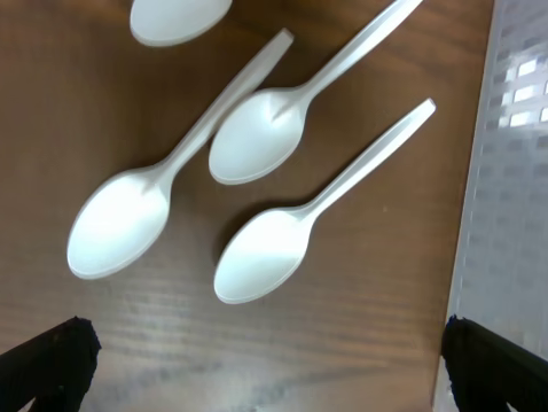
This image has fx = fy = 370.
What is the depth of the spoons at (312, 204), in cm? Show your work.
Real span ≈ 13.9 cm
Edges: (219, 298), (390, 127)
Apparent span = √((390 - 219)² + (298 - 127)²) = 242 px
Distance from the camera = focal length · real span / apparent span = 370 · 13.9 / 242 = 21.3 cm
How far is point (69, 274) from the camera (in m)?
0.196
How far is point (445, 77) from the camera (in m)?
0.224
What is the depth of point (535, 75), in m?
0.186
